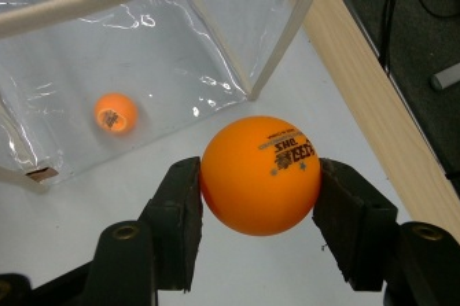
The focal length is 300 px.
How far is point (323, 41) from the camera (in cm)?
40.6
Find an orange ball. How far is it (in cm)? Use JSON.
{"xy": [116, 109], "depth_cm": 27.8}
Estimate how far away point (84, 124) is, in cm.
30.7
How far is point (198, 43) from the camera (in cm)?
34.8
